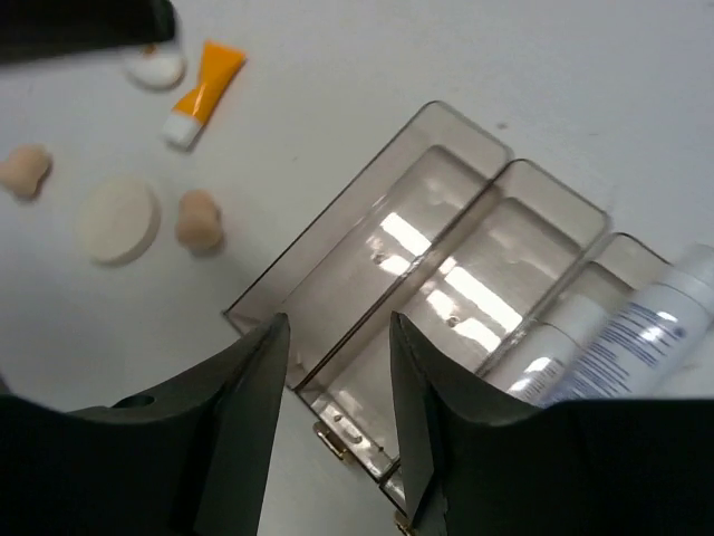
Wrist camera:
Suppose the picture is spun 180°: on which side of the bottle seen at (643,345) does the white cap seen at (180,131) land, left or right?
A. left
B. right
B
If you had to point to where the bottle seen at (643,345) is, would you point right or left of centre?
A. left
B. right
B
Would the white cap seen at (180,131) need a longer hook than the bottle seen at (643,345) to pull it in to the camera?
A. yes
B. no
A
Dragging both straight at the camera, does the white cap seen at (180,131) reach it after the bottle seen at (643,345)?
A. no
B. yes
B
